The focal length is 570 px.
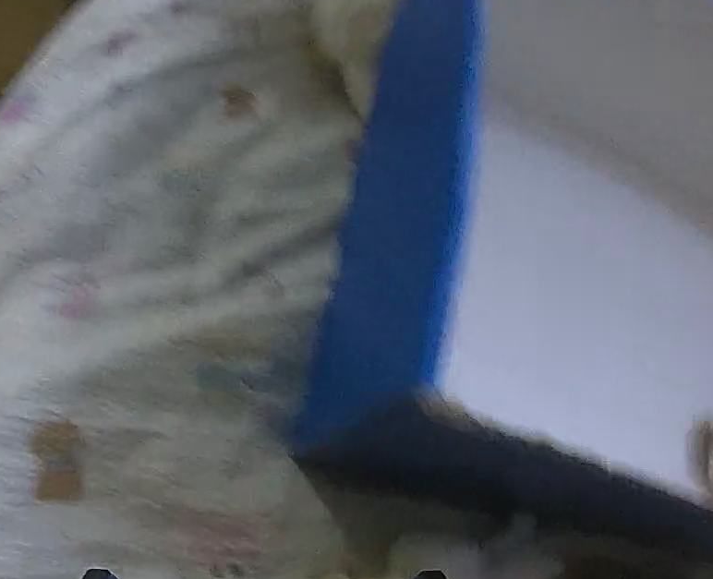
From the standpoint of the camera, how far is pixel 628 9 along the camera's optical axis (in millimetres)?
228

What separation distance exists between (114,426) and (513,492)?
0.13 metres

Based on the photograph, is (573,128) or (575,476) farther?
(573,128)

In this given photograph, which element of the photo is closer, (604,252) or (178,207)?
(178,207)

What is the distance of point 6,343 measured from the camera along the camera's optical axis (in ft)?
0.59

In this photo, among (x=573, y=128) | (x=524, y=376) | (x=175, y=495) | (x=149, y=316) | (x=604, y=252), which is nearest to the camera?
(x=175, y=495)

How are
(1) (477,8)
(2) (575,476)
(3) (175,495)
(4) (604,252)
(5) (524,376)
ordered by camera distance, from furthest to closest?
(4) (604,252) → (5) (524,376) → (3) (175,495) → (1) (477,8) → (2) (575,476)

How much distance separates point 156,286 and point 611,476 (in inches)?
6.92

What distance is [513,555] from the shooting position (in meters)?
0.18

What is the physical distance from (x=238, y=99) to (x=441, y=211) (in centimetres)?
20.4

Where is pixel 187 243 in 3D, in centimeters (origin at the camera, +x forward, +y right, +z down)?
(23.1, -6.9, -2.1)

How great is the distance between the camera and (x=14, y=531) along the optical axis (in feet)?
0.48

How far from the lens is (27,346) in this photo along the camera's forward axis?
180mm

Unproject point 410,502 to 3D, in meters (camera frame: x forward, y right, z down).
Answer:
(0.196, 0.021, 0.076)

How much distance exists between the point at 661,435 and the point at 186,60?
0.31 meters

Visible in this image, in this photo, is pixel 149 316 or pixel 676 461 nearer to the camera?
pixel 149 316

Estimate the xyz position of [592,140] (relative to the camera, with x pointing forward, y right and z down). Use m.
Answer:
(0.311, 0.140, -0.094)

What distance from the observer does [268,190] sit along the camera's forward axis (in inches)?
10.13

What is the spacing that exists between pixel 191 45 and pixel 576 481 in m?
0.29

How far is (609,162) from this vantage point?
1.013ft

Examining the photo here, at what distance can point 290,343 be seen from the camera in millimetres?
214

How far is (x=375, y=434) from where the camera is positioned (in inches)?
4.92

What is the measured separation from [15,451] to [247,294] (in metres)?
0.11
